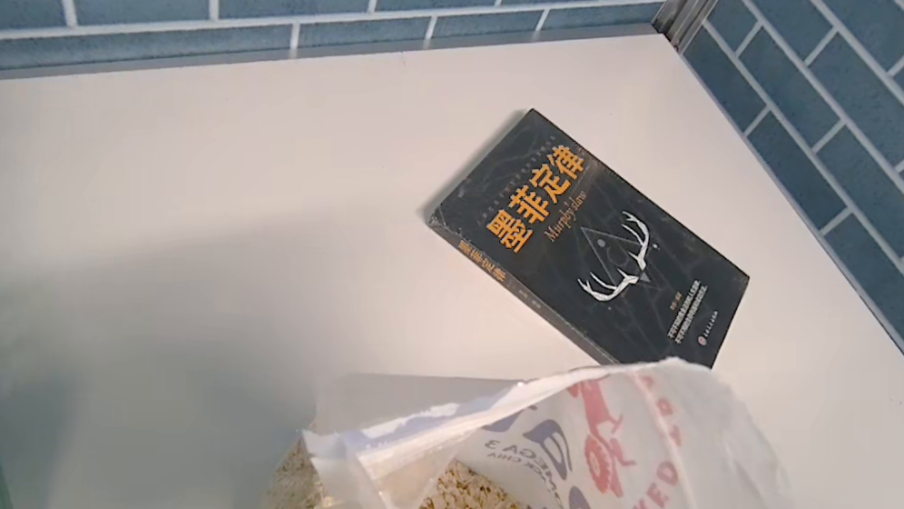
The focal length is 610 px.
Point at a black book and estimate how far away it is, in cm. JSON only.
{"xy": [541, 216], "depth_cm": 43.1}
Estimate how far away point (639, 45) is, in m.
0.598
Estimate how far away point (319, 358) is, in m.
0.347
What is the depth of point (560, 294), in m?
0.405
